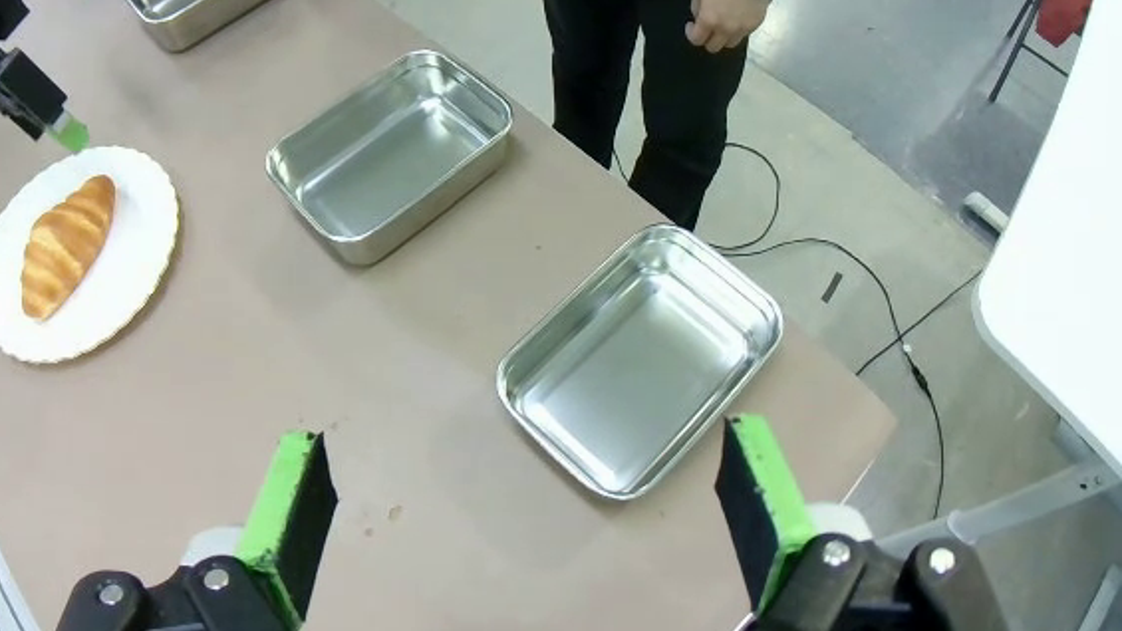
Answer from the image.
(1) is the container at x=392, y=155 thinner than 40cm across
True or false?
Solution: True.
